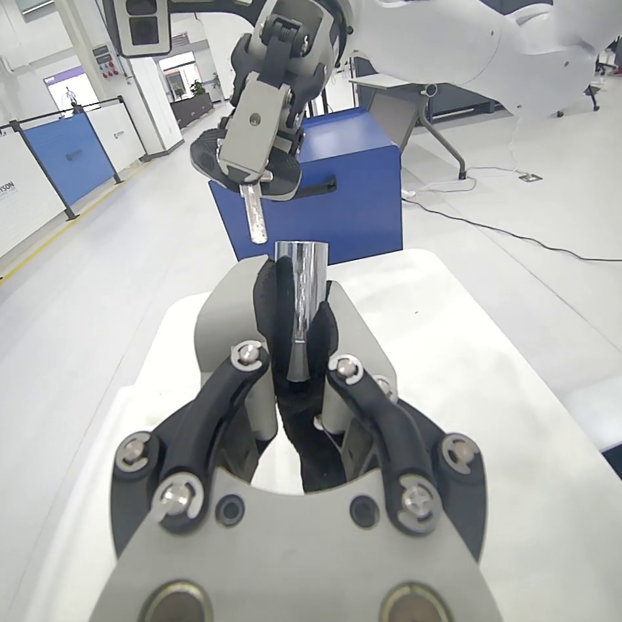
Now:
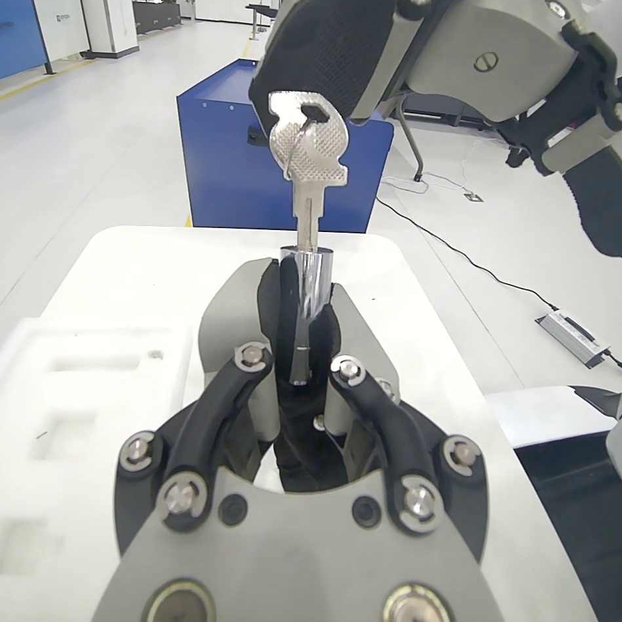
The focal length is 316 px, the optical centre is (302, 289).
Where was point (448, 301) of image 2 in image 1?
[527, 293]
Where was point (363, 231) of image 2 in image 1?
[399, 248]
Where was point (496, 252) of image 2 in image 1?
[571, 228]
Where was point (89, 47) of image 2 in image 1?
[145, 152]
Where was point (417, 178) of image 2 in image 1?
[462, 176]
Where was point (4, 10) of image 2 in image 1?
[72, 141]
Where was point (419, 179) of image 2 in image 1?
[464, 177]
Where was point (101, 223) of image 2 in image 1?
[178, 296]
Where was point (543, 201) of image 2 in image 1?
[611, 158]
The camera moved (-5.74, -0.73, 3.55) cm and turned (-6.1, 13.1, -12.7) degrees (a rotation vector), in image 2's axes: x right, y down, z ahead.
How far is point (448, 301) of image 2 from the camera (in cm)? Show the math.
Match in image 1: (527, 293)
Lens distortion: too large to triangulate
Depth by eye ≈ 149.4 cm
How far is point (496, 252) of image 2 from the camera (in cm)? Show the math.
Match in image 1: (571, 228)
Lens distortion: too large to triangulate
Depth by eye ≈ 187.0 cm
